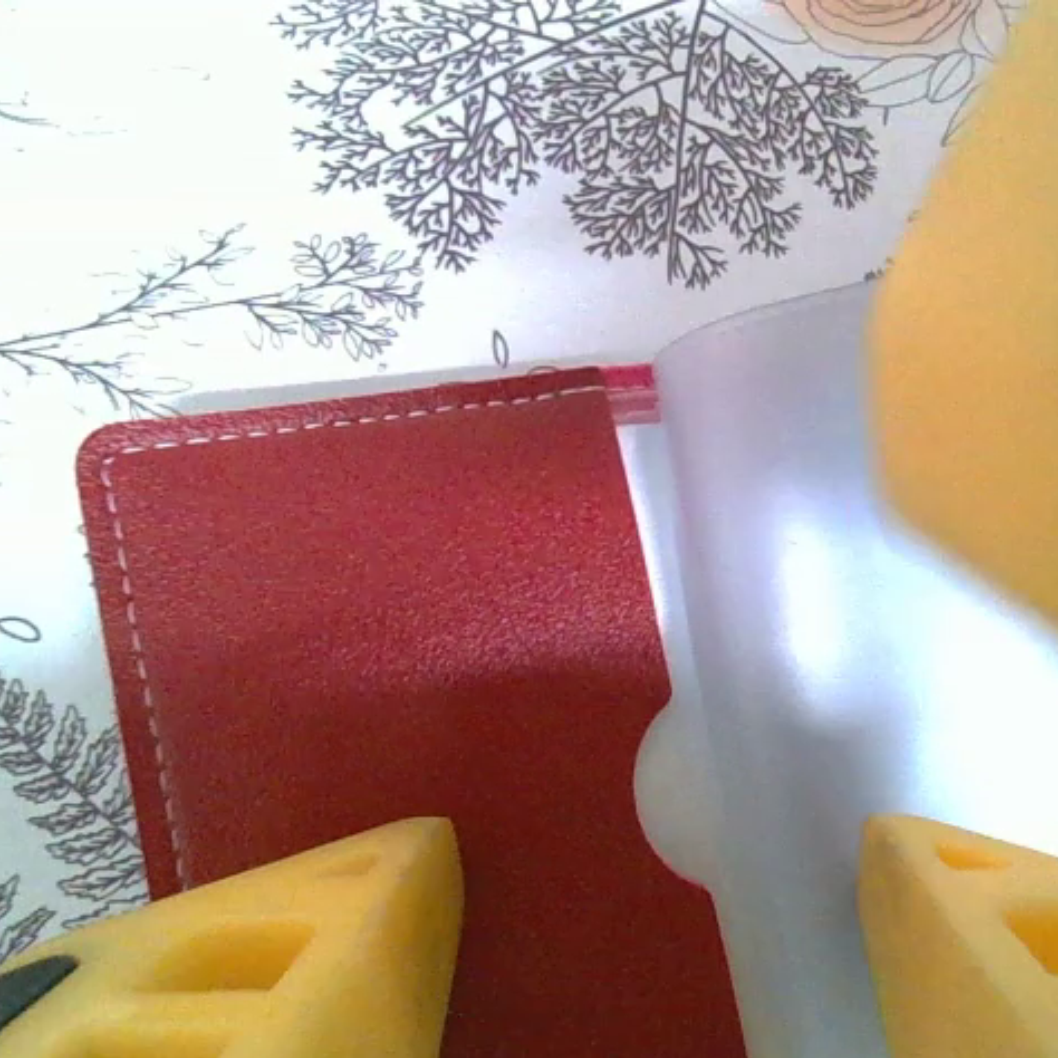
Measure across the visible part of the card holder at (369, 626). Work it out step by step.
True size: about 5.8 cm
Edge pixels: (134, 789), (651, 717)
Apparent size = sqrt((651 - 134)^2 + (789 - 717)^2) = 522 px
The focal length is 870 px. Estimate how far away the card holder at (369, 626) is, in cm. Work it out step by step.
Depth = focal length * true size / apparent size = 870 * 5.8 / 522 = 9.7 cm
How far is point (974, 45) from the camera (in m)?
0.13
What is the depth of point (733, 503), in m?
0.11
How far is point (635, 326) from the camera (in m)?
0.12
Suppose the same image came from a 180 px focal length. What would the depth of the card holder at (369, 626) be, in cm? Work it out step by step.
Depth = focal length * true size / apparent size = 180 * 5.8 / 522 = 2.0 cm
